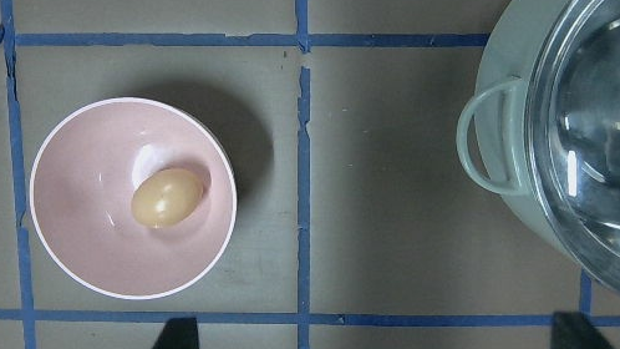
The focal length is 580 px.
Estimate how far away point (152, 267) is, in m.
0.45
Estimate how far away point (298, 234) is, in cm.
49.0
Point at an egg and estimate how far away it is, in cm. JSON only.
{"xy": [166, 198], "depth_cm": 44.7}
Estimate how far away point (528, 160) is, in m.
0.35
